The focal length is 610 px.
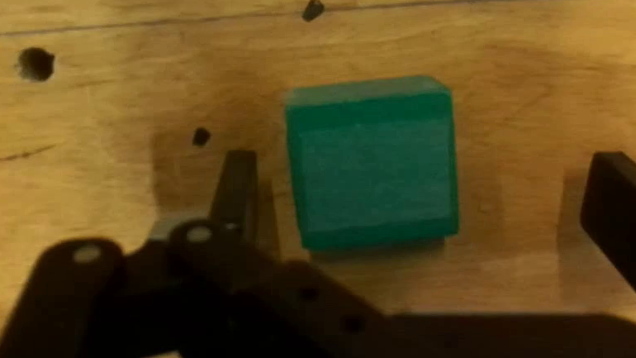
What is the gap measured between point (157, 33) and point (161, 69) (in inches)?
0.41

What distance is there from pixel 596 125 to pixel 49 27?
6.39 inches

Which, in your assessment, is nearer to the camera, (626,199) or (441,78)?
(626,199)

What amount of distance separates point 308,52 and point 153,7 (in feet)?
0.151

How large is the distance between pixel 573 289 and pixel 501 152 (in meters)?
0.050

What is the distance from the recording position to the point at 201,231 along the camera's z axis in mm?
115

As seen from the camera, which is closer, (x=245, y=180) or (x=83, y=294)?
(x=83, y=294)

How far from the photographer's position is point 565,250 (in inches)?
7.44

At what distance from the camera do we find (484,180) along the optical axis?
184mm

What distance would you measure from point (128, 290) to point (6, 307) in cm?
10.5

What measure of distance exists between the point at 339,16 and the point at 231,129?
0.045 m

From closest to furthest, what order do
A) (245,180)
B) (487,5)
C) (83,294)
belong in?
(83,294), (245,180), (487,5)

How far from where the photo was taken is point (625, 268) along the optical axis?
0.144 meters

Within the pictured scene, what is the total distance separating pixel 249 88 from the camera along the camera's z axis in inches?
6.92

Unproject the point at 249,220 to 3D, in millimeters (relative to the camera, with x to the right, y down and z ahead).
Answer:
(-15, 9, 135)

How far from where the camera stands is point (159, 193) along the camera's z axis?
0.183m

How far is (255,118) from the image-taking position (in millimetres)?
178

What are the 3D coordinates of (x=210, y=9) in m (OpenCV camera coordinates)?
(-0.031, -0.048, 0.170)

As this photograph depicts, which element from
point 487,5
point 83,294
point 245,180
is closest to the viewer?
point 83,294

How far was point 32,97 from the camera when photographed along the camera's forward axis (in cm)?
17.6

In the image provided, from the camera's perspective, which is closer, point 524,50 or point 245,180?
point 245,180

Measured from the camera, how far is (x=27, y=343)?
87 mm

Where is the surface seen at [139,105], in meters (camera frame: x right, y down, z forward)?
(-0.053, -0.022, 0.177)
